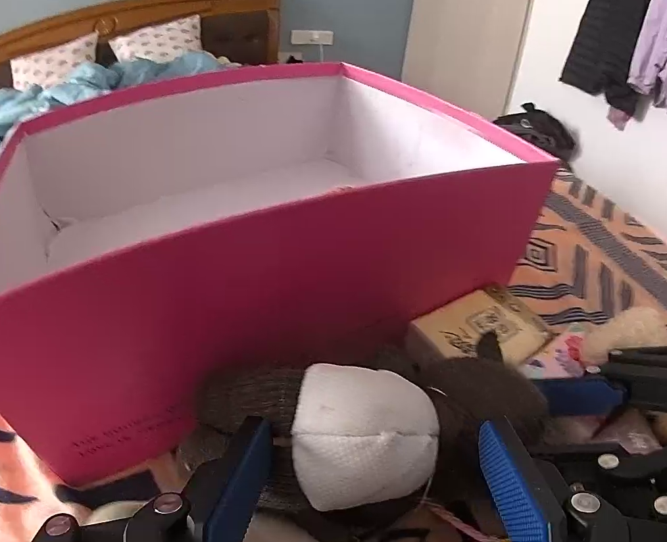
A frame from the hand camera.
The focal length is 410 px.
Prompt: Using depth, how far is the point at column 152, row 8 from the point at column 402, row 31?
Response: 1463 mm

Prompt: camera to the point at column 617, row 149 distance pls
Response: 1288 mm

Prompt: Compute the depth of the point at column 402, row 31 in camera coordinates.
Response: 2191 mm

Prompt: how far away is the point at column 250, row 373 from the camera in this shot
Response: 132 mm

